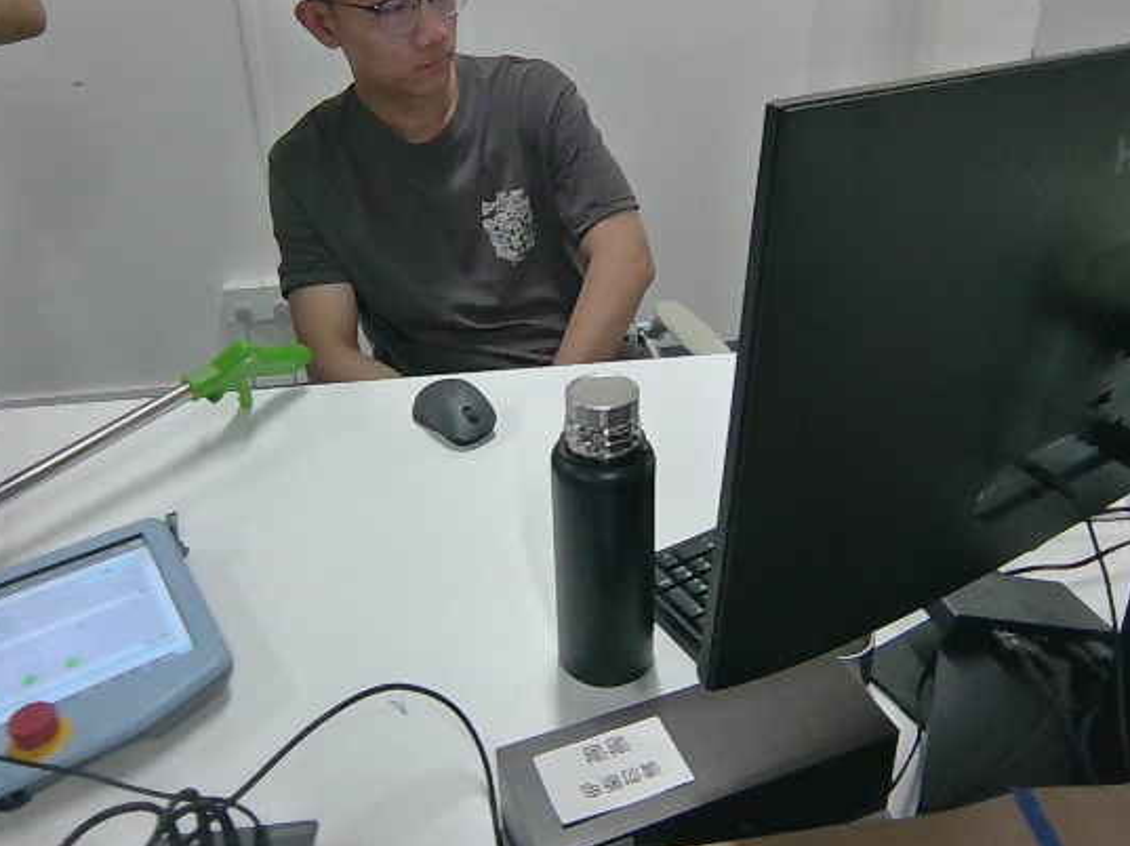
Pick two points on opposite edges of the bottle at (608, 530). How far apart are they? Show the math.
True size ≈ 6.6 cm
Endpoints: (554, 530), (653, 530)
Size in pixels = 653 − 554 = 99 px
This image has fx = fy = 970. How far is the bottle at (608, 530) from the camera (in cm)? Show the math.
Distance from the camera = focal length × true size / size in pixels = 970 × 6.6 / 99 = 64.7 cm
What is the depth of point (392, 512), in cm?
88.2
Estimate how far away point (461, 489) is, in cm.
91.0
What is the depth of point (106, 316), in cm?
228.3
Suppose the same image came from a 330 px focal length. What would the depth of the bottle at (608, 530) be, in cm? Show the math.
Distance from the camera = focal length × true size / size in pixels = 330 × 6.6 / 99 = 22.0 cm
